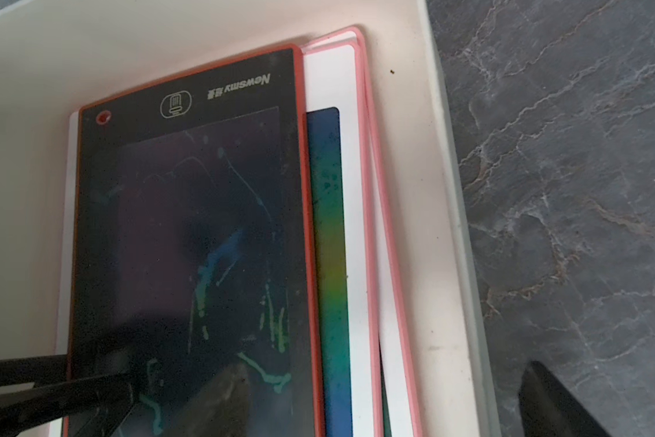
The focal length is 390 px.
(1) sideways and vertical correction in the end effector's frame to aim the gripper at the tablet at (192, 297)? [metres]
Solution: left 0.091 m and down 0.040 m
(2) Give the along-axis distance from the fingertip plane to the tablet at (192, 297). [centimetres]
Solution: 7.4 cm
